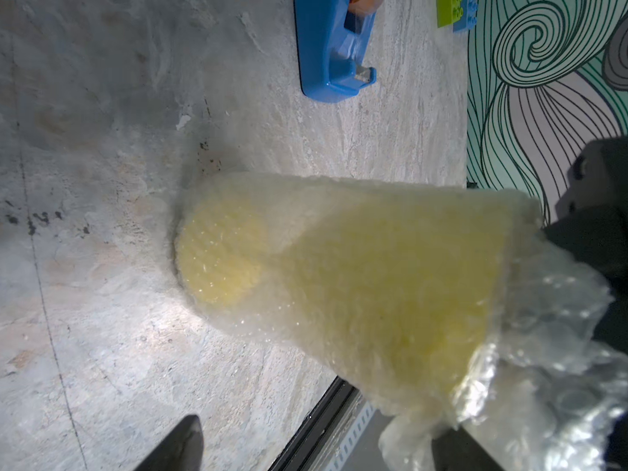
Determine the displacement, expressed in the gripper frame, that brings the fingertips to the blue tape dispenser at pixel [335, 48]. A rough figure will do. -> right by 1 in, then up by 5 in, then forward by 8 in
